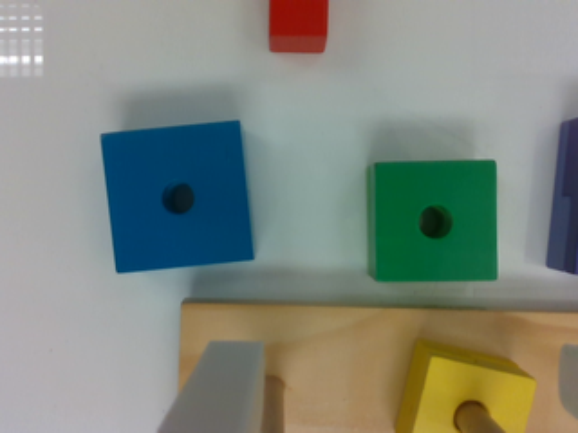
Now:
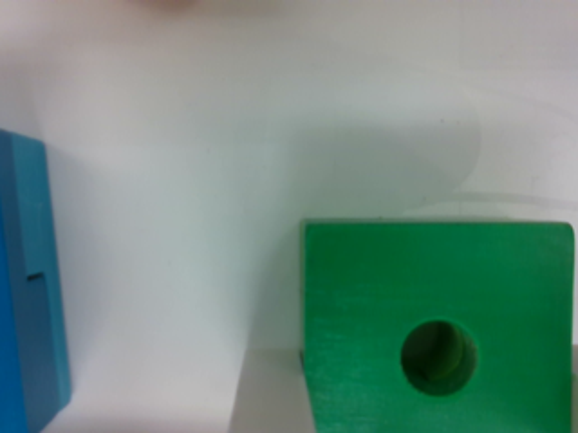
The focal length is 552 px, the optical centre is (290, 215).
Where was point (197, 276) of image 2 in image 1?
[316, 195]
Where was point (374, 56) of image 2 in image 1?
[404, 85]
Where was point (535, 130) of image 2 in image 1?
[485, 120]
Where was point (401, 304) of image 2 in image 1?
[418, 197]
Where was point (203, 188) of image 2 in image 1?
[319, 151]
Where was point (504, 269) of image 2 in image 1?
[465, 181]
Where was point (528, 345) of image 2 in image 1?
[476, 215]
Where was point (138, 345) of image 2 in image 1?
[287, 229]
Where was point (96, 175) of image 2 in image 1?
[267, 146]
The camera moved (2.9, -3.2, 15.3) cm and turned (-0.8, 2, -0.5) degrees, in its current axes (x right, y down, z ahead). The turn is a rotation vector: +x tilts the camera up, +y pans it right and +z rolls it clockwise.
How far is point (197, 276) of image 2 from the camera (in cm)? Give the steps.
Same point in image 1: (316, 195)
Lens distortion: small
Corrected for the turn = (316, 195) rotated by (0.8, -2, 0.5) degrees = (297, 187)
Disparity in x = 297 − 197 = 100 px
Pixels from centre = 297 − 290 = 7 px
Depth = (focal length × move right − pixels from centre × move ahead) / disparity = (552 × 2.9 − 7 × 15.3) / 100 = (1600.8 − 107.1) / 100 = 1493.7 / 100 = 14.9 cm
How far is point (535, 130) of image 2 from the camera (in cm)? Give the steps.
Same point in image 1: (485, 120)
Lens distortion: small
Corrected for the turn = (485, 120) rotated by (0.8, -2, 0.5) degrees = (465, 115)
Disparity in x = 465 − 535 = -70 px
Pixels from centre = 465 − 290 = 175 px
Depth = (focal length × move right − pixels from centre × move ahead) / disparity = (552 × 2.9 − 175 × 15.3) / (-70) = (1600.8 − 2677.5) / (-70) = -1076.7 / (-70) = 15.4 cm
